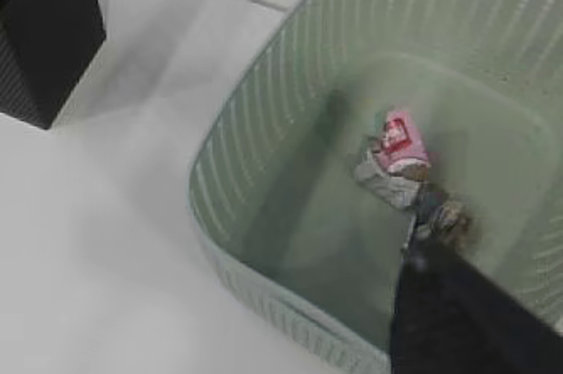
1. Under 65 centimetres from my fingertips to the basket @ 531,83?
Yes.
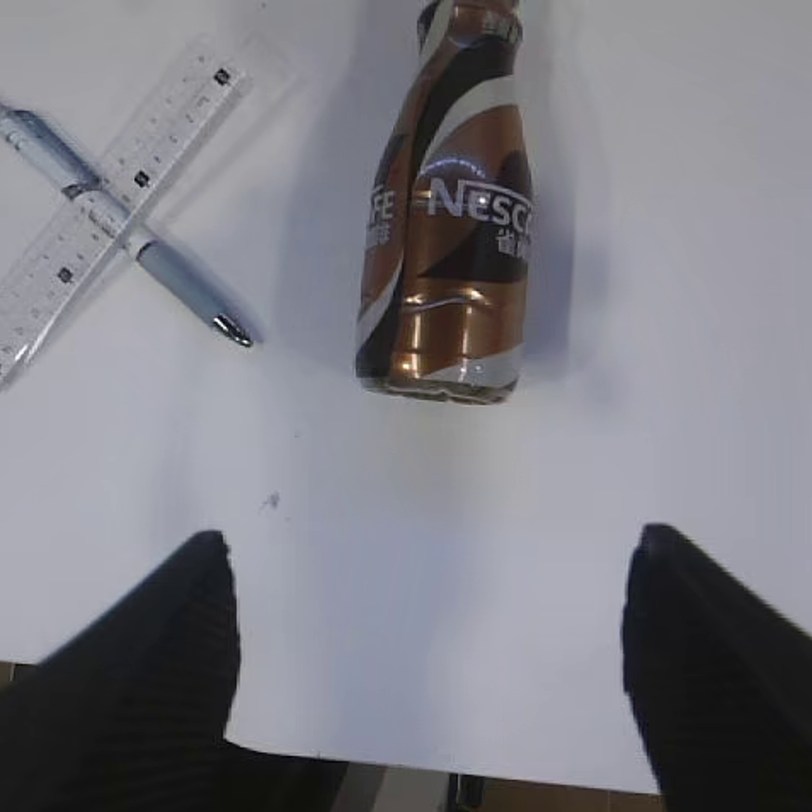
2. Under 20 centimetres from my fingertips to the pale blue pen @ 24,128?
No.
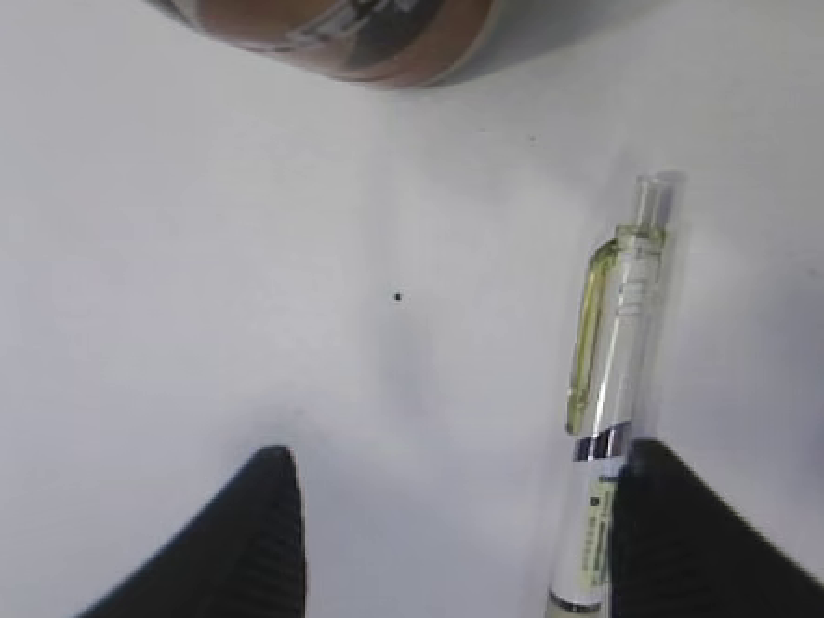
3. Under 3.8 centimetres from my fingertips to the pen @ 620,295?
No.
